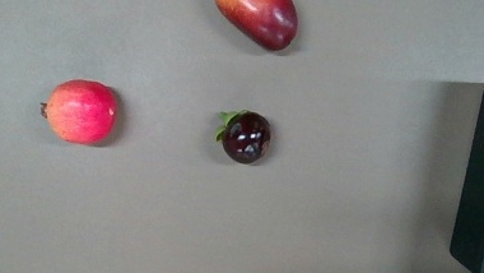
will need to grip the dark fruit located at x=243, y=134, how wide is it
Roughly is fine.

60 millimeters

